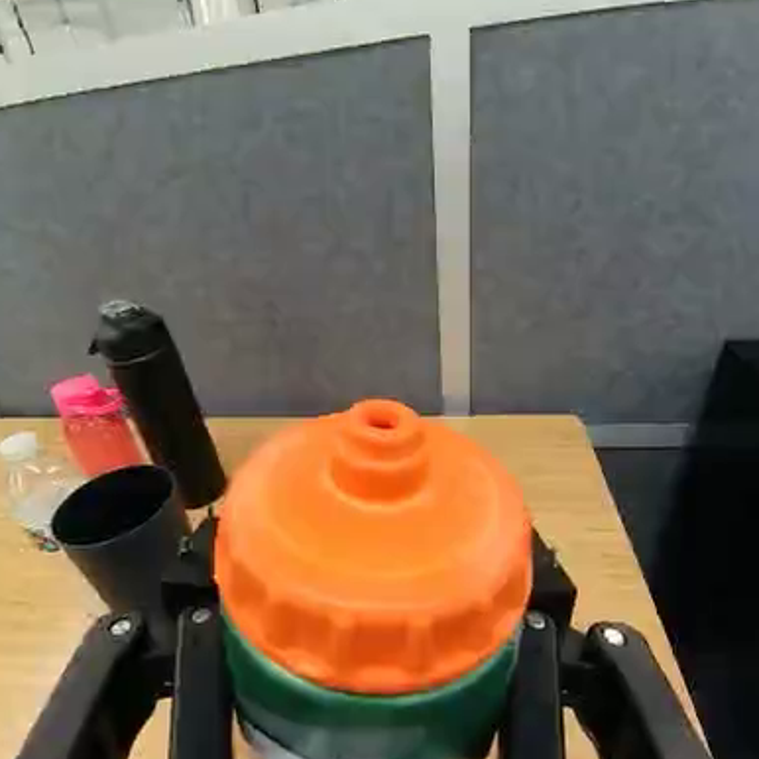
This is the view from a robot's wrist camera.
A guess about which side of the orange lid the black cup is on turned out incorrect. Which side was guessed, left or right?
right
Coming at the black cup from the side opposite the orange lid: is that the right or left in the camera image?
left
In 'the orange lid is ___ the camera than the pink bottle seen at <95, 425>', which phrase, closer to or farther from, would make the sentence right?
closer to
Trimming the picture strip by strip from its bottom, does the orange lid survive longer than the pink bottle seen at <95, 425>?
no
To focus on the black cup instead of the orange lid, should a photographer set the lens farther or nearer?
farther
